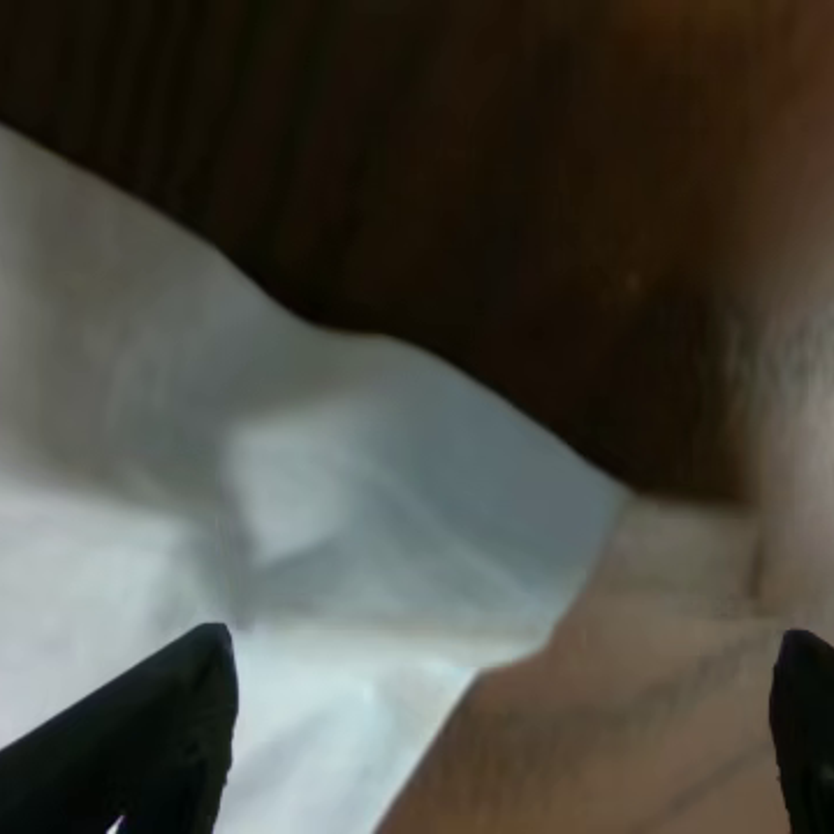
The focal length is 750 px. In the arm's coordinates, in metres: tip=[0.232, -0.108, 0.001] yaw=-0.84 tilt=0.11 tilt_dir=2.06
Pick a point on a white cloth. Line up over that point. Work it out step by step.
White cloth: at (98, 462)
Spot straight below the gripper: (516, 614)
Gap right in the picture ≈ -0.061 m
Gap up in the picture ≈ 0.020 m
Picture right, in the arm's axes = (cos(yaw), sin(yaw)) = (cos(-0.84), sin(-0.84)) = (0.667, -0.745)
Picture up, in the arm's axes = (-sin(yaw), cos(yaw)) = (0.745, 0.667)
Move = gap right × picture right + gap up × picture up = -0.061 × (0.667, -0.745) + 0.020 × (0.745, 0.667) = (-0.026, 0.059) m
Target = tip + move = (0.232, -0.108) + (-0.026, 0.059) = (0.206, -0.049) m
Length of the move = √((-0.026)² + 0.059²) = 0.064 m
Lined up to begin with (within 0.02 m)? 0.064 ≥ 0.02, so no
